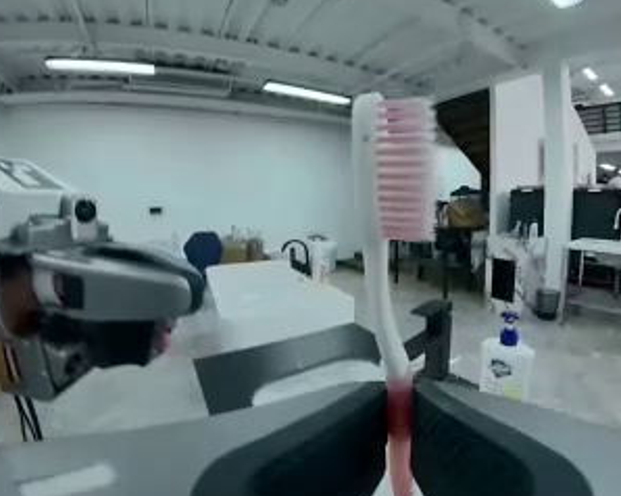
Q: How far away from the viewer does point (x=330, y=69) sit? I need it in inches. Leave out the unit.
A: 140.6
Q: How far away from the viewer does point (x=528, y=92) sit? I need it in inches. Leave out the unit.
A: 124.1
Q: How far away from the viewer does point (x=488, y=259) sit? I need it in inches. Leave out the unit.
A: 106.8
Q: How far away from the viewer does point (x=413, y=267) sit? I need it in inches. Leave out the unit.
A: 182.7
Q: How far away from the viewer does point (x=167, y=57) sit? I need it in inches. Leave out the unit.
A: 139.9
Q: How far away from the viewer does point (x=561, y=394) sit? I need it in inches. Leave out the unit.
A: 53.7
